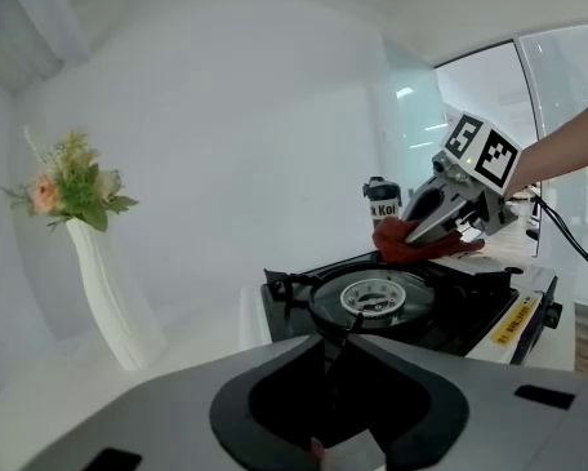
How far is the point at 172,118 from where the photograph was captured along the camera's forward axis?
2.576 feet

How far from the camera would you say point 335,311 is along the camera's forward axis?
17.9cm

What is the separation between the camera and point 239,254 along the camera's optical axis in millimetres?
979

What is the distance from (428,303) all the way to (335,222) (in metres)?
1.033

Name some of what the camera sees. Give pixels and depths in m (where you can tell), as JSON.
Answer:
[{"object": "thin slit", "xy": [341, 342]}, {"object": "round burner", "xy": [374, 293], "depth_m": 0.195}, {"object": "cloth", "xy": [402, 248], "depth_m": 0.235}]

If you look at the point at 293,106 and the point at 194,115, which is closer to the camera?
the point at 194,115

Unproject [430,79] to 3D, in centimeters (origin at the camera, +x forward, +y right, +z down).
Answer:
(133.9, 129.4, -162.6)

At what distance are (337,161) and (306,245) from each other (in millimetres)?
542

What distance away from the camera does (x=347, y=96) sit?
107.4cm

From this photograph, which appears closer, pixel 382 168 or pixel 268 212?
pixel 268 212

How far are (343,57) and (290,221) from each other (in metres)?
1.188

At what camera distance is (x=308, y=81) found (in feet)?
3.210

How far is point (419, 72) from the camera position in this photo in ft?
4.201

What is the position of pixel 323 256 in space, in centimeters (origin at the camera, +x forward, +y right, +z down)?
(115.0, 17.2, 12.5)

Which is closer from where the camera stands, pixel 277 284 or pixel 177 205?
pixel 277 284

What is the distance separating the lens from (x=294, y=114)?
0.985 metres

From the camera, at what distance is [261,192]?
3.226ft

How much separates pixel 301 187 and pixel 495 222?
0.938 meters
